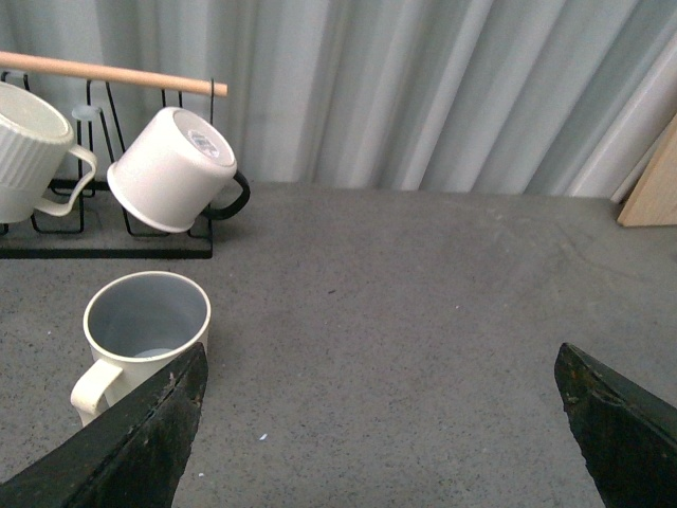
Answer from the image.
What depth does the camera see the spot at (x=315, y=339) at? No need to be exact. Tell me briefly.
Approximately 43 cm.

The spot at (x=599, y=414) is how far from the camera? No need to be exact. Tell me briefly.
8 cm from the camera.

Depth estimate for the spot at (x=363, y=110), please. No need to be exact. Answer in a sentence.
I'd say 64 cm.

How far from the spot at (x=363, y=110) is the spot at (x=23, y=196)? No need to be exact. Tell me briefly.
~45 cm

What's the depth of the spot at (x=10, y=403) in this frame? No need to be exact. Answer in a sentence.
The camera is 32 cm from the spot at (x=10, y=403).

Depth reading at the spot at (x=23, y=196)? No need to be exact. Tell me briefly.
Depth: 37 cm.

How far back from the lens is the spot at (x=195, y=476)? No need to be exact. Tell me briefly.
Around 31 cm.

